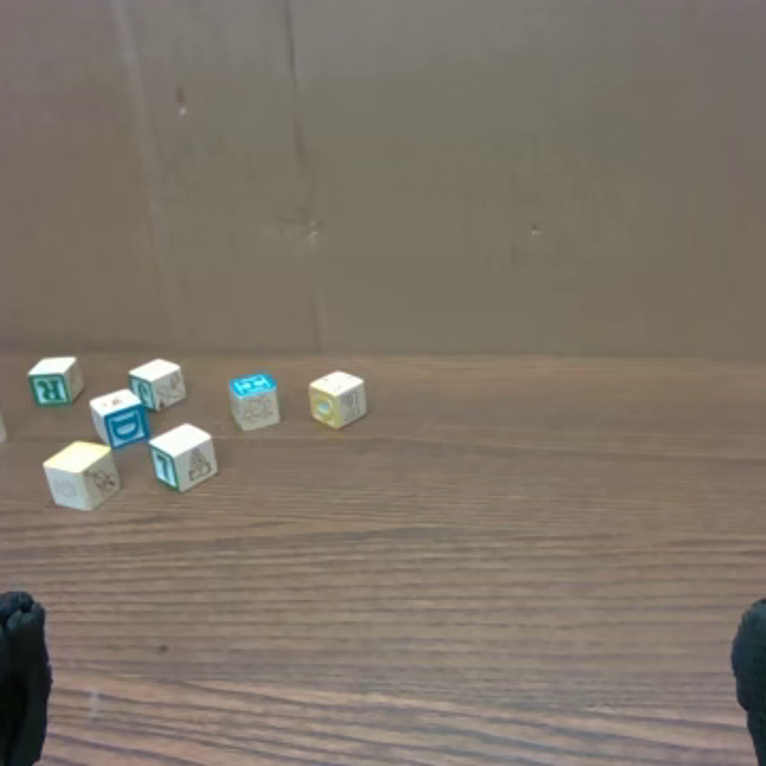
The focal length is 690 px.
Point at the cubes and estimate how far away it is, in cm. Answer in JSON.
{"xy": [122, 420], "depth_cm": 50.6}
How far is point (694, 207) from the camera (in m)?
0.553
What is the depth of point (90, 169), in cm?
60.5
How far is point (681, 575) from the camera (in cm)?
36.6
